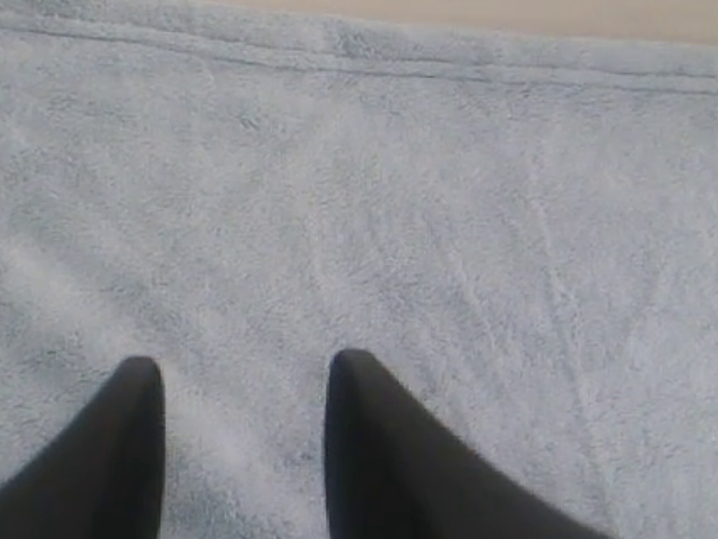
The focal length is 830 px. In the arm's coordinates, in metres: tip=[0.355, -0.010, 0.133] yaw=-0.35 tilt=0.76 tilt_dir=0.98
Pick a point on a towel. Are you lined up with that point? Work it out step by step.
Towel: pixel (386, 201)
Going straight down, the gripper lands at: (141, 508)
Error right in the picture ≈ 0.087 m
Error up in the picture ≈ 0.111 m
Picture right, in the arm's axes = (cos(yaw), sin(yaw)) = (cos(-0.35), sin(-0.35)) = (0.939, -0.343)
Picture up, in the arm's axes = (-sin(yaw), cos(yaw)) = (0.343, 0.939)
Move = error right × picture right + error up × picture up = 0.087 × (0.939, -0.343) + 0.111 × (0.343, 0.939) = (0.120, 0.074) m
New position = tip + move = (0.355, -0.010) + (0.120, 0.074) = (0.475, 0.064) m
Length of the move = √(0.120² + 0.074²) = 0.141 m
Lined up (within 0.02 m)? 0.141 ≥ 0.02, so no
